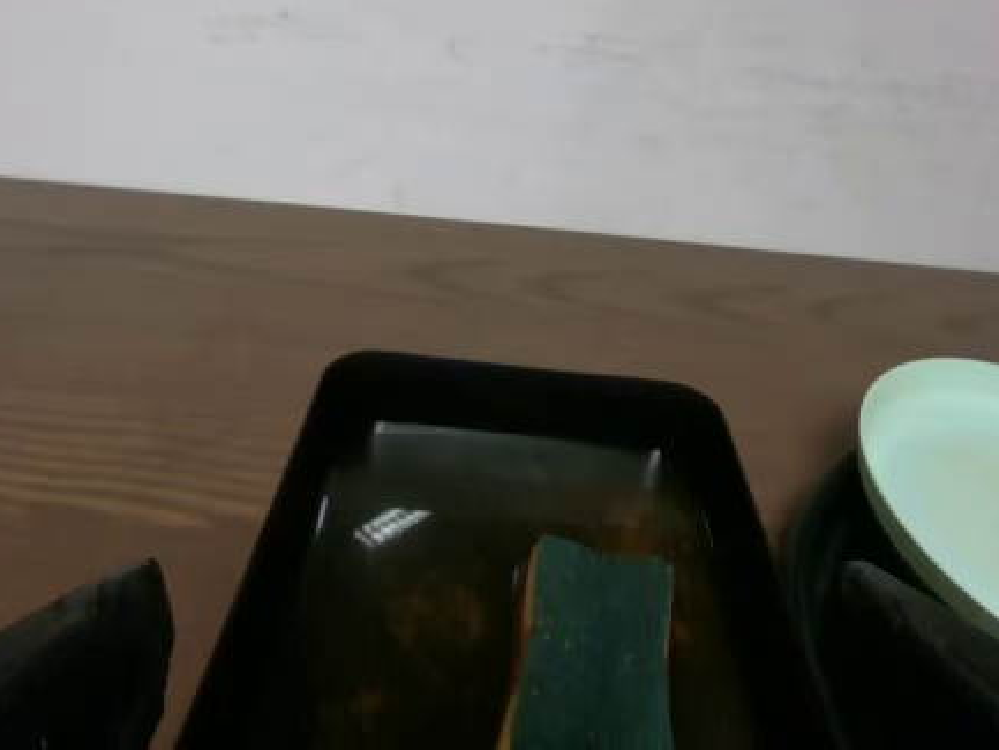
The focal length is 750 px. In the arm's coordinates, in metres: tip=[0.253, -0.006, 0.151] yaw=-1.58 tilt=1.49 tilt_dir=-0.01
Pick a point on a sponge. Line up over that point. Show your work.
Sponge: pixel (591, 702)
Where the gripper would land: below the image
Offset right in the image ≈ 0.044 m
Offset up in the image ≈ 0.072 m
Image right, in the arm's axes = (cos(yaw), sin(yaw)) = (cos(-1.58), sin(-1.58)) = (-0.009, -1.000)
Image up, in the arm's axes = (-sin(yaw), cos(yaw)) = (1.000, -0.009)
Move = offset right × image right + offset up × image up = 0.044 × (-0.009, -1.000) + 0.072 × (1.000, -0.009) = (0.072, -0.045) m
Goal = tip + move = (0.253, -0.006) + (0.072, -0.045) = (0.325, -0.051) m
Length of the move = √(0.072² + (-0.045)²) = 0.085 m
Lined up already (within 0.02 m)? 0.085 ≥ 0.02, so no
